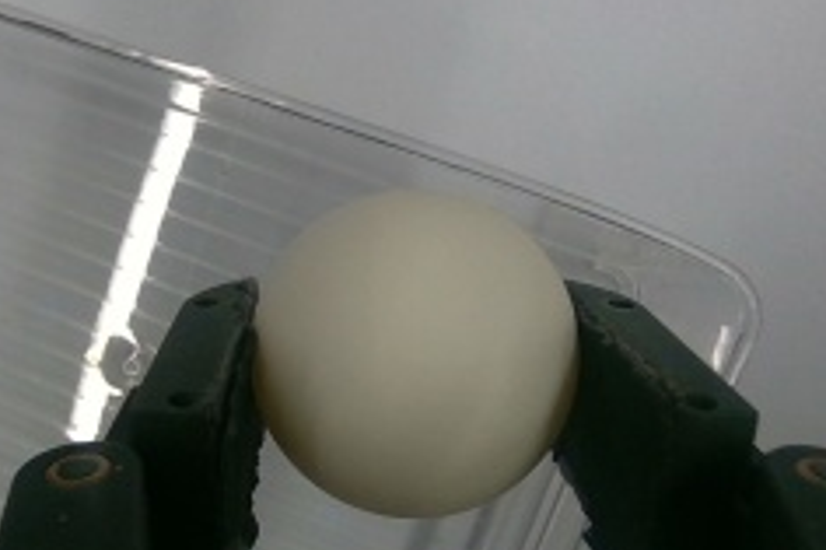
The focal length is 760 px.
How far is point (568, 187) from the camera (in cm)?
21.2
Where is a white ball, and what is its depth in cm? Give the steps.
Location: (414, 306)
Edge pixels: (257, 355), (575, 355)
Span in pixels = 575 - 257 = 318 px
Physical span ≈ 3.4 cm
Distance = focal length × physical span / span in pixels = 760 × 3.4 / 318 = 8.1 cm
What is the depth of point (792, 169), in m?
0.204
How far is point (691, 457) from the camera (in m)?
0.063
